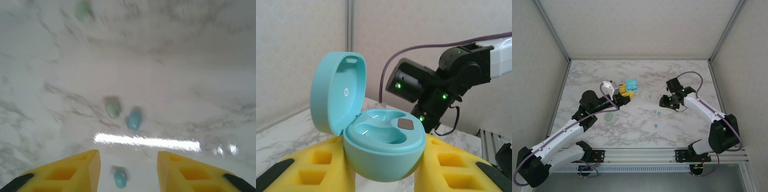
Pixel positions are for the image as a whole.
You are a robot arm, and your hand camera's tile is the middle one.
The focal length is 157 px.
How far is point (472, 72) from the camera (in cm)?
23.9
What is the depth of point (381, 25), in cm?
73.9
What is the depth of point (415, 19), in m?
0.662
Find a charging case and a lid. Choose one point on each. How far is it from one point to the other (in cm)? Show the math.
Charging case: at (383, 158), depth ≈ 5.9 cm
Lid: at (338, 91), depth ≈ 8.7 cm
Offset in the image plane ≈ 3.6 cm
Depth offset = 8.7 - 5.9 = 2.8 cm
Distance = √(offset in the image plane² + depth offset²) = √(3.6² + 2.8²) = 4.6 cm
